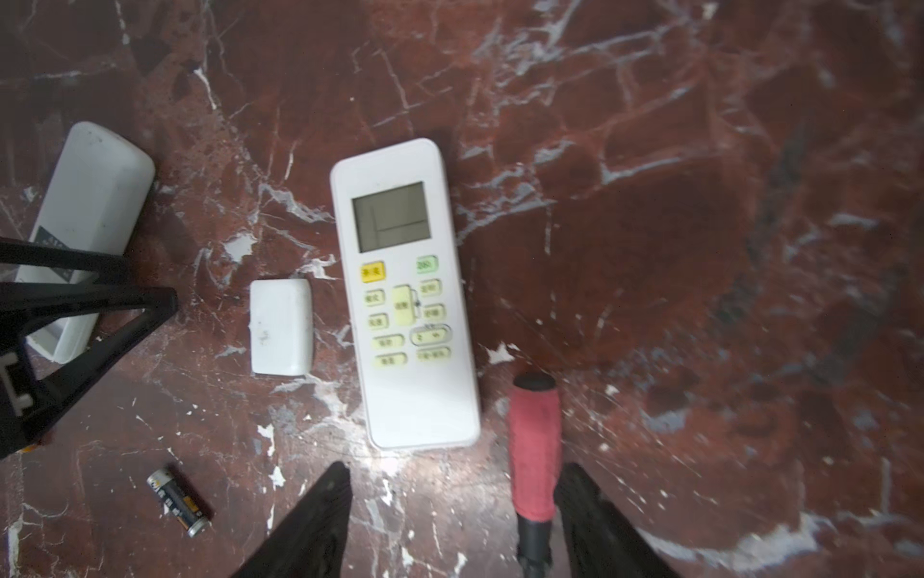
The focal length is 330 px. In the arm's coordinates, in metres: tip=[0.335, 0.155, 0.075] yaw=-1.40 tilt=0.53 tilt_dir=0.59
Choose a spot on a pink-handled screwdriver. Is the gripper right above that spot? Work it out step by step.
Pink-handled screwdriver: pixel (535, 451)
Where the gripper would land: (472, 414)
Offset right in the picture ≈ 0.026 m
Offset up in the picture ≈ -0.013 m
Picture right, in the arm's axes = (cos(yaw), sin(yaw)) = (cos(-1.40), sin(-1.40)) = (0.170, -0.985)
Picture up, in the arm's axes = (-sin(yaw), cos(yaw)) = (0.985, 0.170)
Move = offset right × picture right + offset up × picture up = 0.026 × (0.170, -0.985) + (-0.013) × (0.985, 0.170) = (-0.008, -0.028) m
New position = tip + move = (0.335, 0.155) + (-0.008, -0.028) = (0.327, 0.127) m
Length of the move = √((-0.008)² + (-0.028)²) = 0.029 m
Lined up (within 0.02 m)? 0.029 ≥ 0.02, so no
